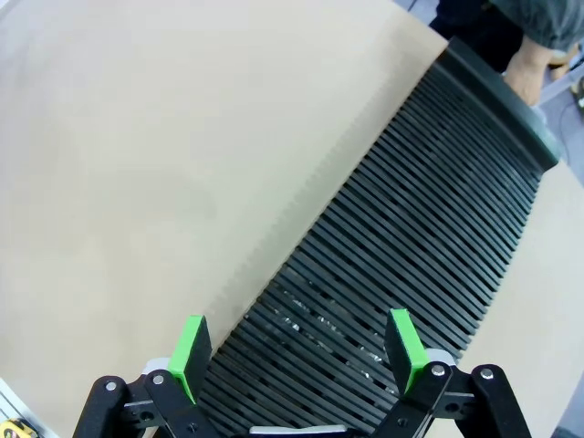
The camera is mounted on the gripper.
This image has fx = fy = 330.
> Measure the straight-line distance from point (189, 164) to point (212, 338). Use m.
Around 0.141 m, point to point.
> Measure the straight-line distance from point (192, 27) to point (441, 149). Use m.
Around 0.270 m, point to point.
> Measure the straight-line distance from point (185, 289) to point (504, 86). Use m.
Around 0.365 m, point to point.
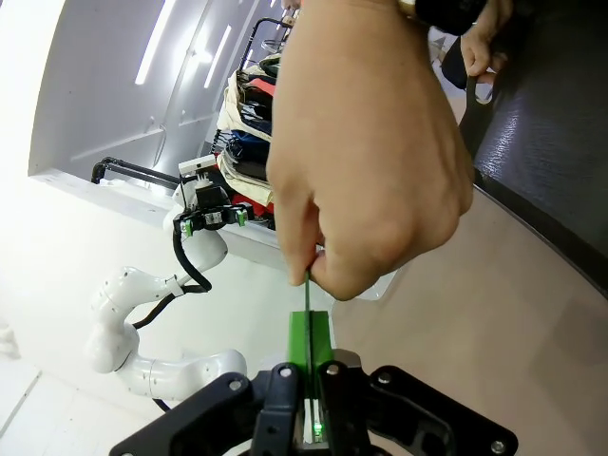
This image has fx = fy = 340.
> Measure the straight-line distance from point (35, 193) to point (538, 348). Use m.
Around 2.377 m, point to point.
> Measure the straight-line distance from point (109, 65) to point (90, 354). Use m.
Around 2.299 m, point to point.
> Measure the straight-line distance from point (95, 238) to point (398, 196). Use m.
Around 2.096 m, point to point.
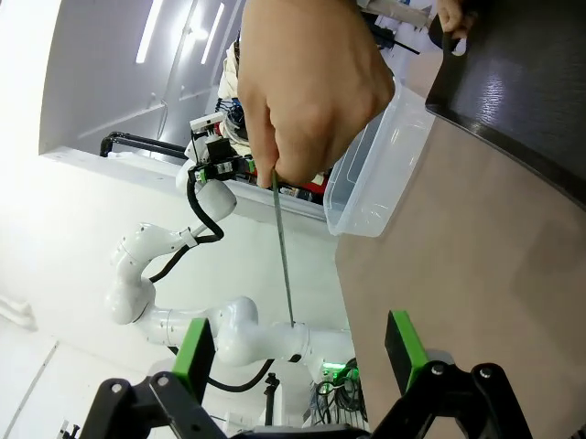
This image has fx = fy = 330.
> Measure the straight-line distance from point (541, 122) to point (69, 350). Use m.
Around 3.451 m, point to point.
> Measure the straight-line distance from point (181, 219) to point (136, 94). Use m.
Around 1.931 m, point to point.
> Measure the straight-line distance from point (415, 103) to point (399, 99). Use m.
Around 0.037 m, point to point.
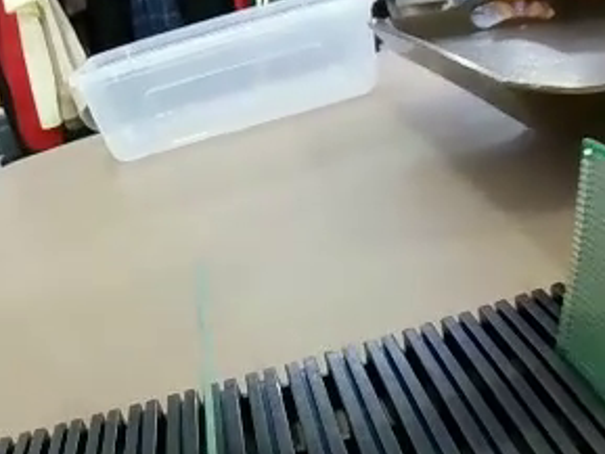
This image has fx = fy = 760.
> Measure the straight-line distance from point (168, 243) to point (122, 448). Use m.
Around 0.257 m, point to point.
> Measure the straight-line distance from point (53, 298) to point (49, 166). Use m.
Around 0.453 m, point to point.
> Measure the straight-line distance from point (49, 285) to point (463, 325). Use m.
Around 0.306 m, point to point.
